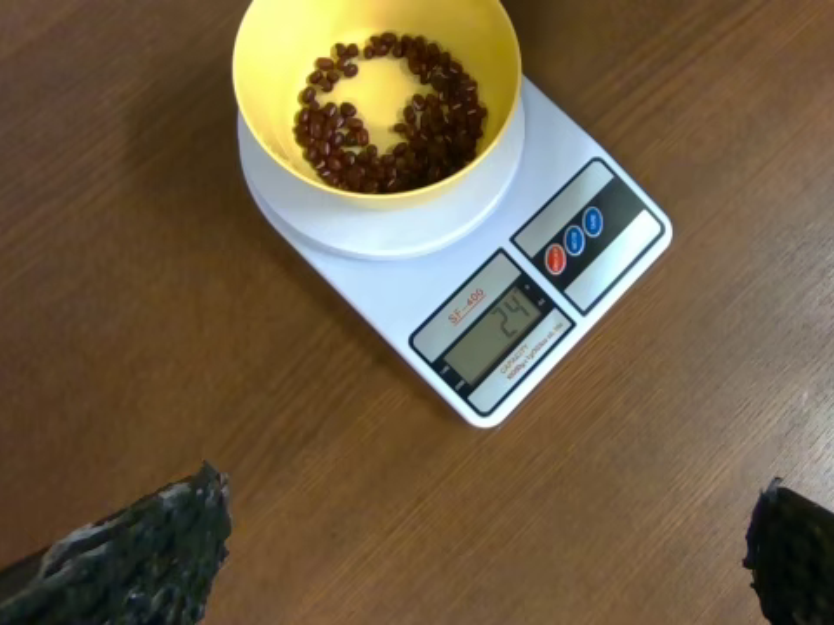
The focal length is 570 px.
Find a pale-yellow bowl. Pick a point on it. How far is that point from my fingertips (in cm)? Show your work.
Where the fingertips would meet: pixel (492, 512), depth ≈ 9.5 cm
Pale-yellow bowl: pixel (294, 28), depth ≈ 25.3 cm
Forward = object depth - fingertip depth = 25.3 - 9.5 = 15.8 cm
Right of the fingertips ≈ -9.1 cm
Down from the fingertips ≈ -16.3 cm
Distance = sqrt(forward^2 + right^2 + down^2) = sqrt(15.8^2 + (-9.1)^2 + (-16.3)^2) = 24.5 cm
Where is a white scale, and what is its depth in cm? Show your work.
Location: (483, 275)
Edge pixels: (344, 298), (545, 97)
Apparent size = sqrt((545 - 344)^2 + (298 - 97)^2) = 284 px
Physical size ≈ 15.2 cm
Distance = focal length * physical size / apparent size = 570 * 15.2 / 284 = 30.5 cm
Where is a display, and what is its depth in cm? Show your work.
Location: (509, 318)
Edge pixels: (457, 372), (527, 300)
Apparent size = sqrt((527 - 457)^2 + (372 - 300)^2) = 100 px
Physical size ≈ 5.1 cm
Distance = focal length * physical size / apparent size = 570 * 5.1 / 100 = 29.1 cm
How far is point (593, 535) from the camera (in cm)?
29.0
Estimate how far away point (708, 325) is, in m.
0.314
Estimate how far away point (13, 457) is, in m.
0.277
